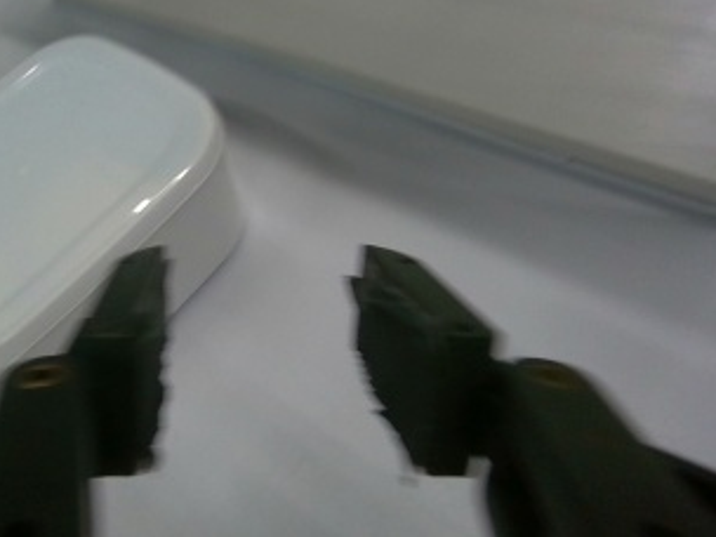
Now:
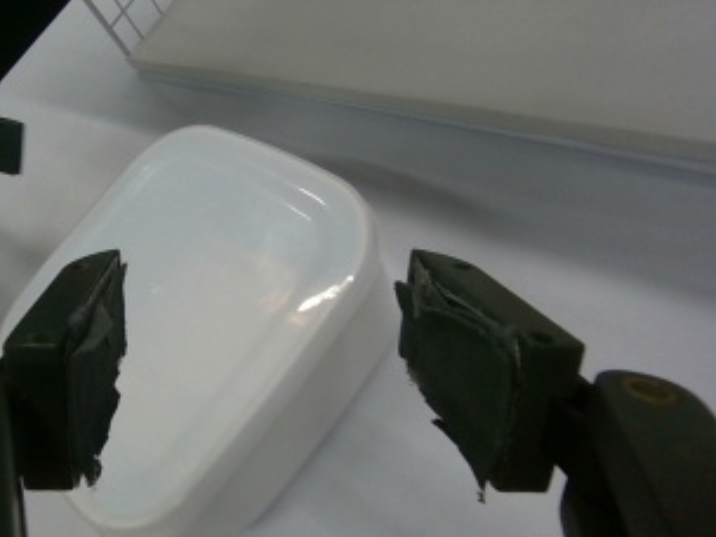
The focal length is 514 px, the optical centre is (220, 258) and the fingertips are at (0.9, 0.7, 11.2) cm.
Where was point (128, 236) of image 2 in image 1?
[8, 123]
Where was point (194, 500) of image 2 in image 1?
[22, 339]
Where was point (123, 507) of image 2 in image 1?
out of view
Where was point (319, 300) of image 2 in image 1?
[157, 187]
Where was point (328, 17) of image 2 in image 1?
out of view
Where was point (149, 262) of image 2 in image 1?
[23, 146]
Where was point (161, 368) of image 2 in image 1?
[13, 233]
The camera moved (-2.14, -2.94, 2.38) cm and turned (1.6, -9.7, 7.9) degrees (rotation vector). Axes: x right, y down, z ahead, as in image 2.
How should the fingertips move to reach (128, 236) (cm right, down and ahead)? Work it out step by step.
In image 1: (8, 123)
Lens distortion: small
With the camera's turn undone = (8, 123) rotated by (-1.6, 9.7, -7.9) degrees = (90, 168)
Shift in y = 168 - 236 = -68 px
Pixels from centre = 168 - 258 = -90 px
Depth = (focal length · move down - pixels from centre · move ahead) / shift = (514 · (-2.94) - (-90) · 2.38) / (-68) = (-1511.16 - (-214.2)) / (-68) = -1296.96 / (-68) = 19.1 cm
Right of the camera = (x - centre x) · depth / focal length = (128 - 220) · 19.1 / 514 = -3.4 cm
Down from the camera = (y - centre y) · depth / focal length = (236 - 258) · 19.1 / 514 = -0.8 cm
From the fingertips = (right, down, depth) - fingertips = (-3.4, -0.8, 19.1) - (0.9, 0.7, 11.2) = (-4.3, -1.5, 7.9) cm
Would closing now pinch that exact spot? no
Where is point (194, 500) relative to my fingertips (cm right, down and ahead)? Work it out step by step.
In image 1: (22, 339)
Lens distortion: small
With the camera's turn undone = (22, 339) rotated by (-1.6, 9.7, -7.9) degrees = (129, 369)
Shift in y = 369 - 500 = -131 px
Pixels from centre = 369 - 258 = 111 px
Depth = (focal length · move down - pixels from centre · move ahead) / shift = (514 · (-2.94) - 111 · 2.38) / (-131) = (-1511.16 - 264.18) / (-131) = -1775.34 / (-131) = 13.6 cm
Right of the camera = (x - centre x) · depth / focal length = (194 - 220) · 13.6 / 514 = -0.7 cm
Down from the camera = (y - centre y) · depth / focal length = (500 - 258) · 13.6 / 514 = 6.4 cm
From the fingertips = (right, down, depth) - fingertips = (-0.7, 6.4, 13.6) - (0.9, 0.7, 11.2) = (-1.6, 5.7, 2.4) cm
Would closing now pinch that exact spot? no
